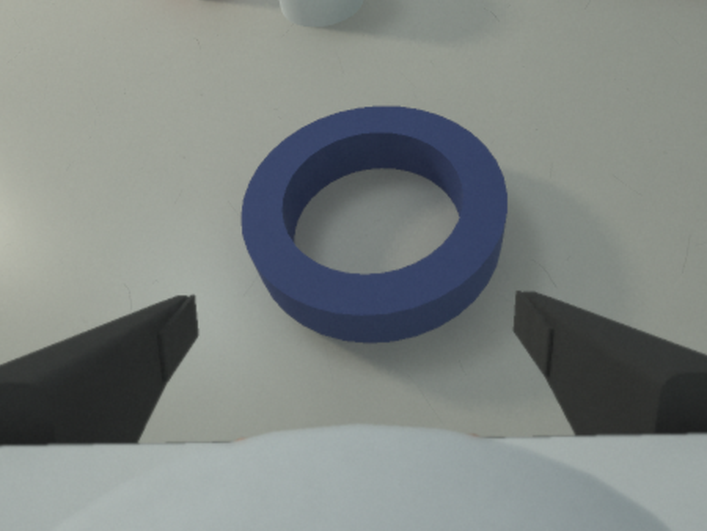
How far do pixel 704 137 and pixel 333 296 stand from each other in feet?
0.634

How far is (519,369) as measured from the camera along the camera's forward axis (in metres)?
0.209

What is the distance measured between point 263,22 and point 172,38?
0.194 feet

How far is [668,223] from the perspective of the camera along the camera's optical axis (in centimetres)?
23.5

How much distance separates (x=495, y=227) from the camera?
0.709 ft

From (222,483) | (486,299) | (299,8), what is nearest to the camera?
(222,483)

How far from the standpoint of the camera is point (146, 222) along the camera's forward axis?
273 mm

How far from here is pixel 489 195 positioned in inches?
8.86

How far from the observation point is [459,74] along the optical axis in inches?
11.93

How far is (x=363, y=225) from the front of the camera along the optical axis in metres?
0.255

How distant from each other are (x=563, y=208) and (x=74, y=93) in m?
0.287

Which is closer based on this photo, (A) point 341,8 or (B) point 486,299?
(B) point 486,299

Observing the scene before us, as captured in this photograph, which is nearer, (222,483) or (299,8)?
(222,483)

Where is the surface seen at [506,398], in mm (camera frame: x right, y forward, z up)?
(56, 204, -49)

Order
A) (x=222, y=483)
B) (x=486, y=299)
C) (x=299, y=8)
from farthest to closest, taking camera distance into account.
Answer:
(x=299, y=8) > (x=486, y=299) > (x=222, y=483)

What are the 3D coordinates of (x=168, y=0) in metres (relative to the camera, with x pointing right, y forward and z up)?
(-0.126, 0.381, 0.181)

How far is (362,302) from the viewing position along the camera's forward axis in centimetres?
20.6

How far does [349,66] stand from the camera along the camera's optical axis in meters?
0.318

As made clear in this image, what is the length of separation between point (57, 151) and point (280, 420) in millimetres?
207

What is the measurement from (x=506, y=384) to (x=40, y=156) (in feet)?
0.894

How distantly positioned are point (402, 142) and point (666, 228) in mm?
120

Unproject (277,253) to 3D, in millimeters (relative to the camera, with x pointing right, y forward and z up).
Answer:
(-30, 223, 5)
